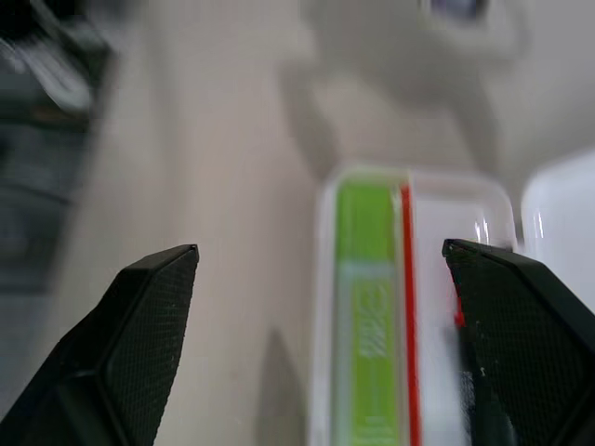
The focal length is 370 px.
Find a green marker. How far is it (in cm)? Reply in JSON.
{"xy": [364, 381], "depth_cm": 14.0}
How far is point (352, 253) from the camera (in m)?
0.15
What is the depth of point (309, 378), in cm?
14.4
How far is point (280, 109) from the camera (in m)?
0.18
